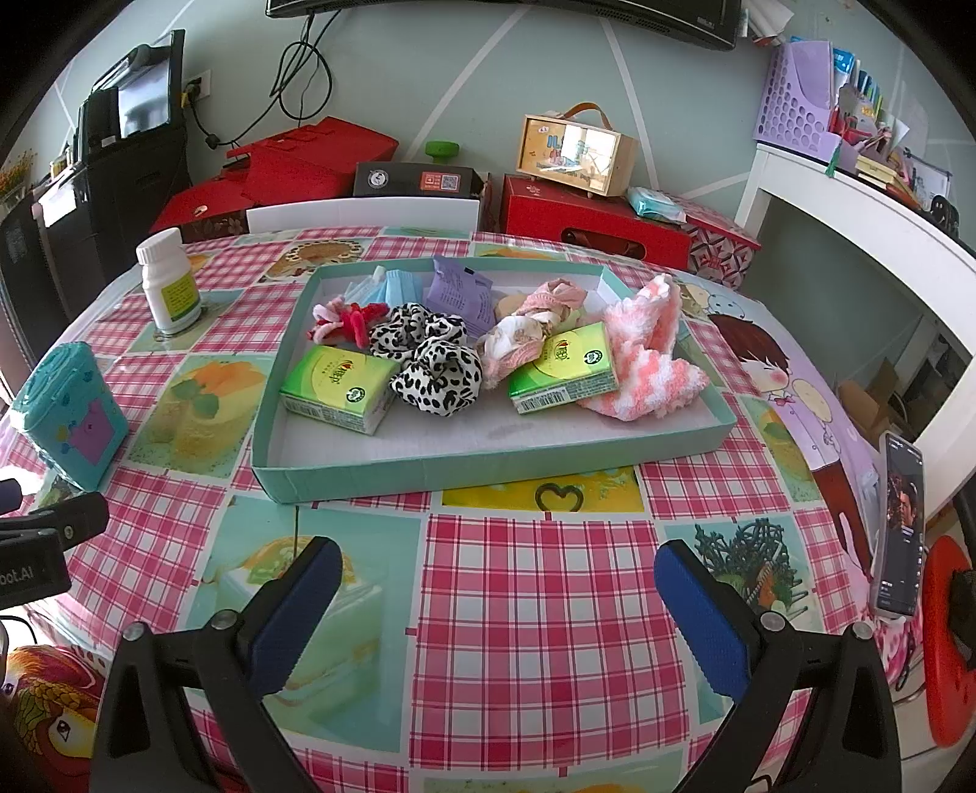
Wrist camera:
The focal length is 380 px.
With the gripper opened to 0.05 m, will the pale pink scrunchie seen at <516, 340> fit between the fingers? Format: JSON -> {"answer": true}
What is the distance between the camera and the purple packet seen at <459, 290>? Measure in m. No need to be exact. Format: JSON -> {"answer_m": 0.28}
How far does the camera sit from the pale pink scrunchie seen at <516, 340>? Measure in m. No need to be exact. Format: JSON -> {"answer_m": 0.22}
